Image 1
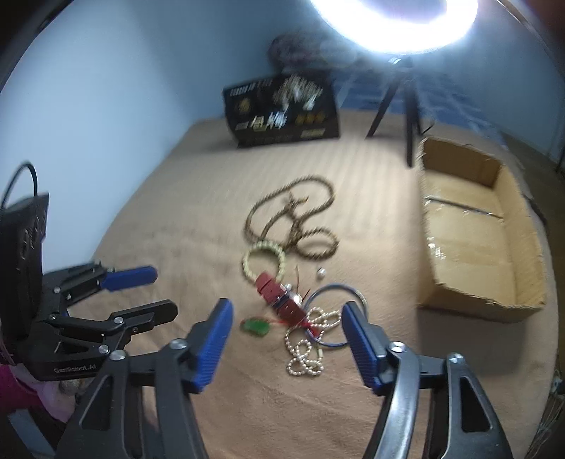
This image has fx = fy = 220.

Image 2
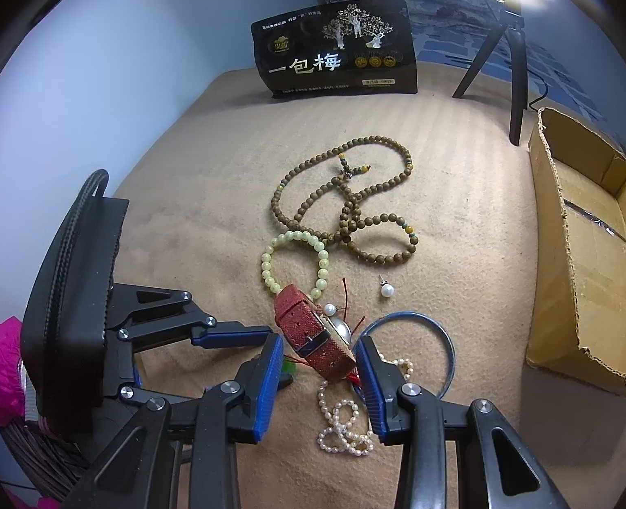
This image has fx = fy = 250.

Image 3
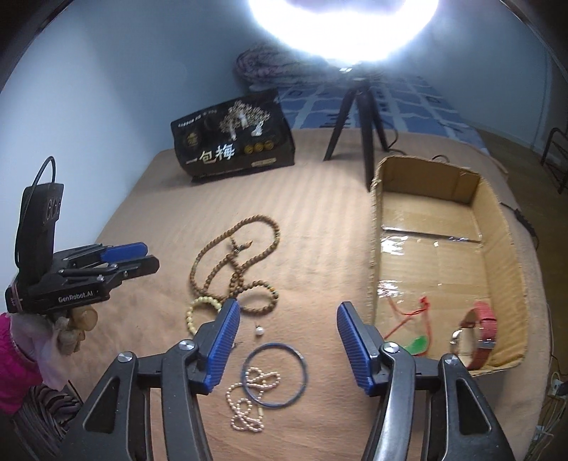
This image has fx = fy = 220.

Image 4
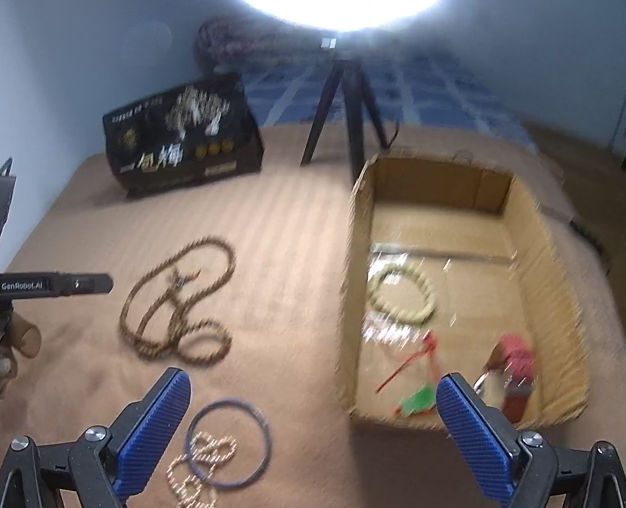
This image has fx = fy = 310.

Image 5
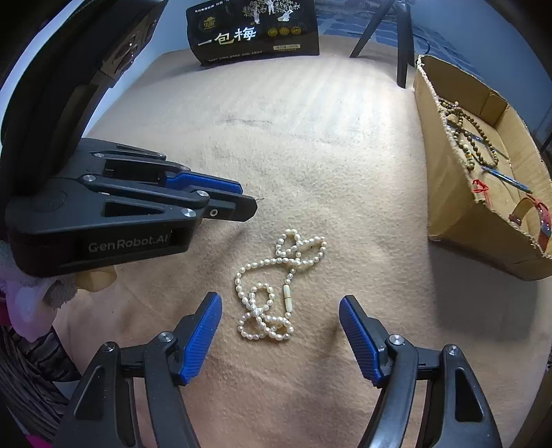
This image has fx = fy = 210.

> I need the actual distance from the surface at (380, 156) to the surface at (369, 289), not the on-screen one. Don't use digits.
twelve centimetres
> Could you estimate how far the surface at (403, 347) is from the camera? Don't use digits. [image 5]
seven centimetres
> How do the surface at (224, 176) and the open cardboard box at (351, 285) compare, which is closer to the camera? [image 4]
the open cardboard box at (351, 285)
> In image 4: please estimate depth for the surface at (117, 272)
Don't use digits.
thirty-three centimetres
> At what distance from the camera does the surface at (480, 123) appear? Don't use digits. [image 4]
fifty-three centimetres
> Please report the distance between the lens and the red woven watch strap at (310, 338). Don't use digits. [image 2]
twelve centimetres
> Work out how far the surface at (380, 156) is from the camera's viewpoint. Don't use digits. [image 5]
sixteen centimetres
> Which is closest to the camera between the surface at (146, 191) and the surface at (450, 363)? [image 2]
the surface at (450, 363)
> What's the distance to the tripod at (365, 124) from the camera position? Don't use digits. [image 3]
twenty-seven centimetres
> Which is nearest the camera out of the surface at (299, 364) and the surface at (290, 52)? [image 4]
the surface at (299, 364)
